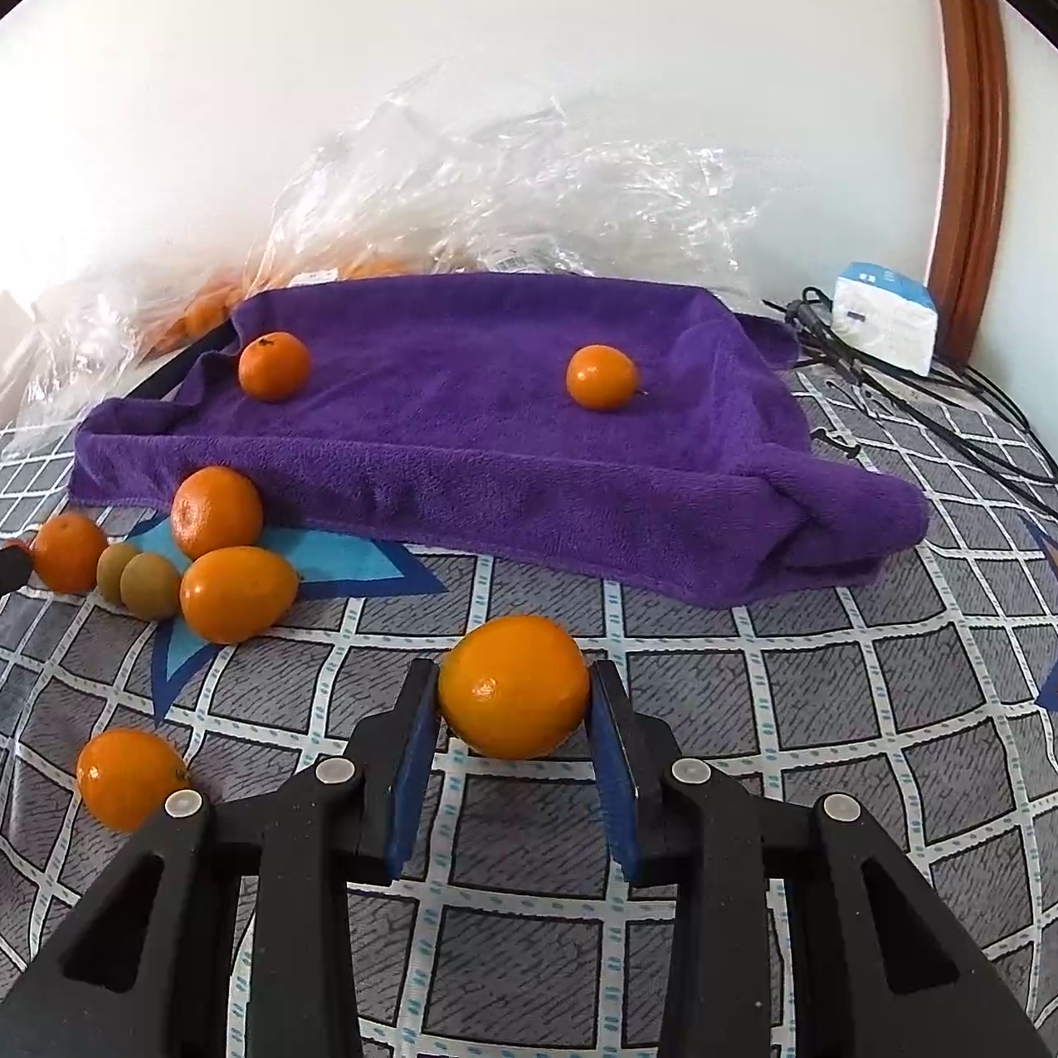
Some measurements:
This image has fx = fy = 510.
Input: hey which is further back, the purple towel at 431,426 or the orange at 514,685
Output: The purple towel
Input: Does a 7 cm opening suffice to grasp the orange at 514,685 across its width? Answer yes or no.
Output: Yes
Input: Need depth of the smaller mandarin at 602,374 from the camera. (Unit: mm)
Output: Roughly 218 mm
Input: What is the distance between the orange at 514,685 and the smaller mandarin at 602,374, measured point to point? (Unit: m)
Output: Roughly 0.162 m
